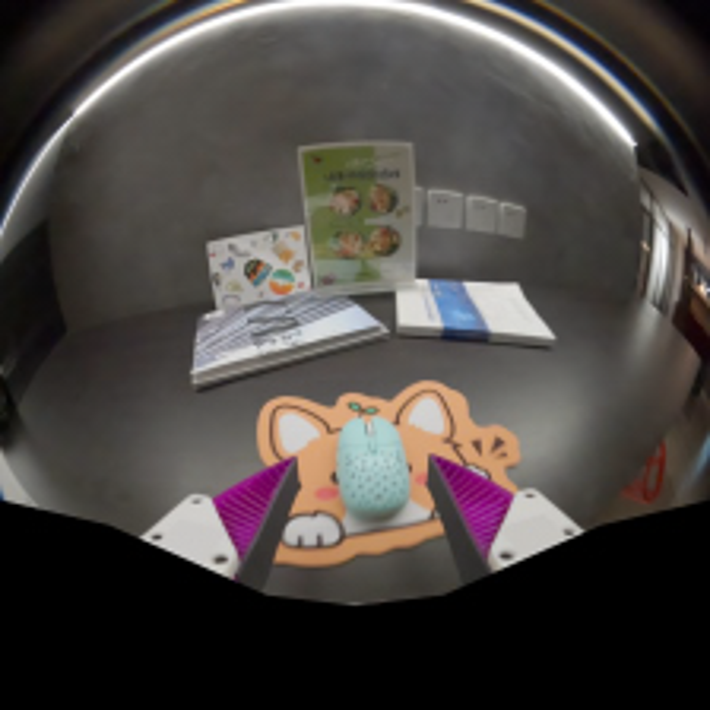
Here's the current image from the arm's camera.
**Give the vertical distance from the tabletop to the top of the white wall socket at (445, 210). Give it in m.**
0.220 meters

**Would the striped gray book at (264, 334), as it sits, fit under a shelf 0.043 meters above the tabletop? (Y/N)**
Y

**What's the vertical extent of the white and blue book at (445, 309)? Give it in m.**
0.029 meters

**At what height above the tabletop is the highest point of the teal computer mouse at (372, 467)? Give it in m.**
0.040 meters

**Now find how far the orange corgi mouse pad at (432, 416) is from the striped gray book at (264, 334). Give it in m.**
0.286 meters

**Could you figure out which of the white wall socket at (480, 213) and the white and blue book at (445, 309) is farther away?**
the white wall socket

